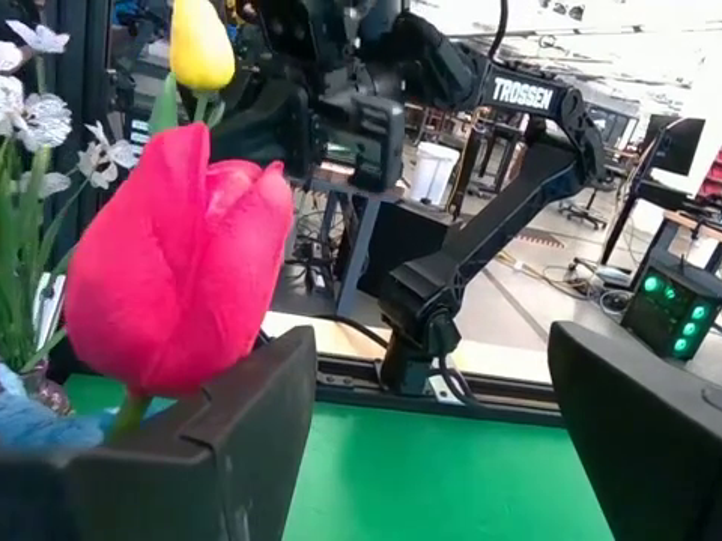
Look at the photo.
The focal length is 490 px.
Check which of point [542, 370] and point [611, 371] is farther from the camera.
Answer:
I think point [542, 370].
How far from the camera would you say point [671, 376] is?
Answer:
I'd estimate 7.7 centimetres.
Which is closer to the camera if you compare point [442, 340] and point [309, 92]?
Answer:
It's point [309, 92].
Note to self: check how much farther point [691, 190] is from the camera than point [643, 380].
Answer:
Just about 333.7 centimetres.
